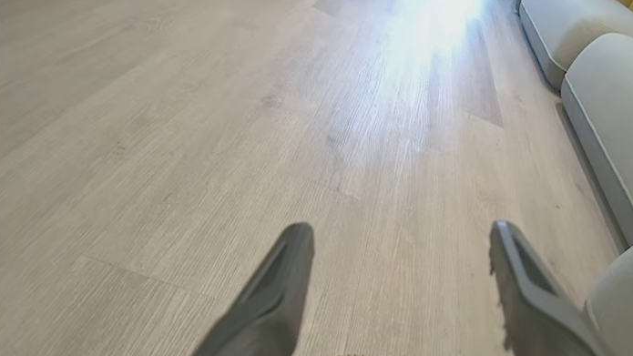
Please tell me the depth of the spot at pixel [135, 153] as seen from the camera.
32.6in
Does the camera see the spot at pixel [449, 338] from a shorter distance than the spot at pixel [456, 131]? Write 1 for yes and 0 for no.
1
Estimate depth: the spot at pixel [78, 3].
45.5in
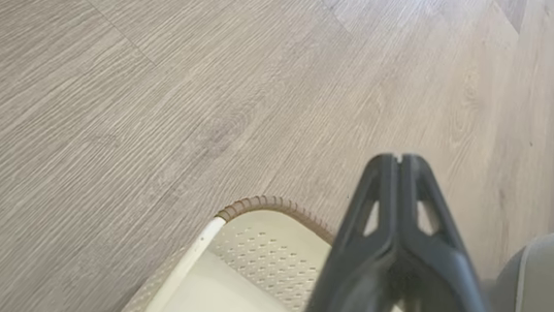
Please tell me the depth of the spot at pixel [118, 292] as seen from the camera.
20.2in
Does the camera see the spot at pixel [527, 52] from a shorter distance than the spot at pixel [141, 240]? Write 1 for yes and 0 for no.
0
Estimate depth: the spot at pixel [476, 126].
38.2in
